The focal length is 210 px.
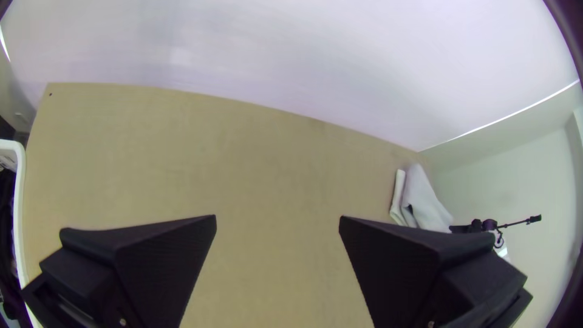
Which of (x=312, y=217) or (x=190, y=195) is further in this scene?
(x=312, y=217)

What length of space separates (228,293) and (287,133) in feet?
0.996

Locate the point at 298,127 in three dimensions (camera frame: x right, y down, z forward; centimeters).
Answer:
(4.4, -8.3, 41.9)

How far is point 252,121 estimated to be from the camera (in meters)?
0.374

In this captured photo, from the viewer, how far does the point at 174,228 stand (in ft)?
0.224

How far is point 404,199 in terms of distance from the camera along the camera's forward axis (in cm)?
47.7

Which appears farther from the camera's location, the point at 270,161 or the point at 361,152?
the point at 361,152

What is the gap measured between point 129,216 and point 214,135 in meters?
0.187

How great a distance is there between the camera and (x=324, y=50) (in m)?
0.388

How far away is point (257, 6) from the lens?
282 mm

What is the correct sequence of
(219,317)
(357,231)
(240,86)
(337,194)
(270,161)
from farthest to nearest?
(240,86) > (337,194) > (270,161) > (219,317) > (357,231)

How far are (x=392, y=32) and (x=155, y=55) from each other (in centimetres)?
50.6

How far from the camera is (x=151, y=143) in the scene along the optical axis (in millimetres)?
281

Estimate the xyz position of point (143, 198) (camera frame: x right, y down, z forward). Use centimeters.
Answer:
(-19.3, 4.4, 25.7)

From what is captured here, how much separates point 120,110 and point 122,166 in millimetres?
96

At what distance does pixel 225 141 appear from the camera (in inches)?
13.38

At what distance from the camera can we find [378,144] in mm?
541

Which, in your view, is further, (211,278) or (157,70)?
(157,70)

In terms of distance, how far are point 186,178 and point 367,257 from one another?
281 millimetres

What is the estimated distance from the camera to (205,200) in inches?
11.88

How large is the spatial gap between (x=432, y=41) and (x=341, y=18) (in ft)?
0.751

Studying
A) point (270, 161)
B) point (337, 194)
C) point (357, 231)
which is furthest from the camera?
point (337, 194)

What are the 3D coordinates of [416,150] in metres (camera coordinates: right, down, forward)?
(0.798, -0.100, 1.000)
